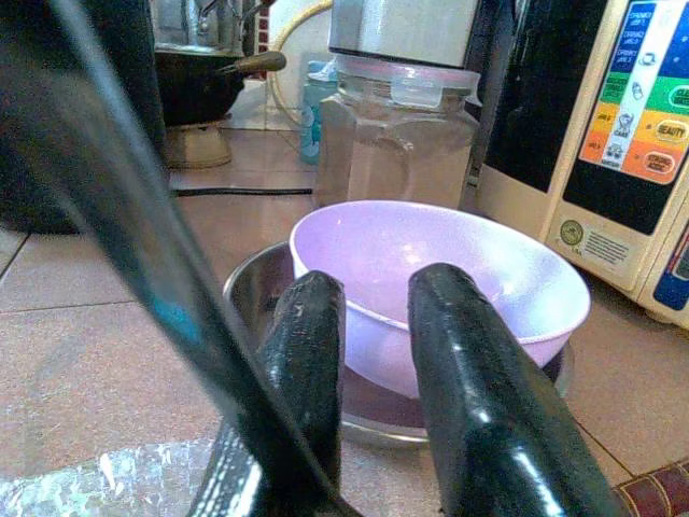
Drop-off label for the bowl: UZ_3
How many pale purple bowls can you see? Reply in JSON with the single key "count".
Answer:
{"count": 1}
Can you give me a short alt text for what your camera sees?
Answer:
A robot gripper's black fingers reach toward a bowl sitting in a metal dish on a tiled kitchen counter.
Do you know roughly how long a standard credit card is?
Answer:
A standard credit card is about 8.6 centimetres long.
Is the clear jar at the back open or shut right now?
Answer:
The clear jar is shut, with its lid on.
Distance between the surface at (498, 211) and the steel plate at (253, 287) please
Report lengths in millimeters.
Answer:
250 millimetres
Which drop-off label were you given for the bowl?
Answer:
It's UZ_3.
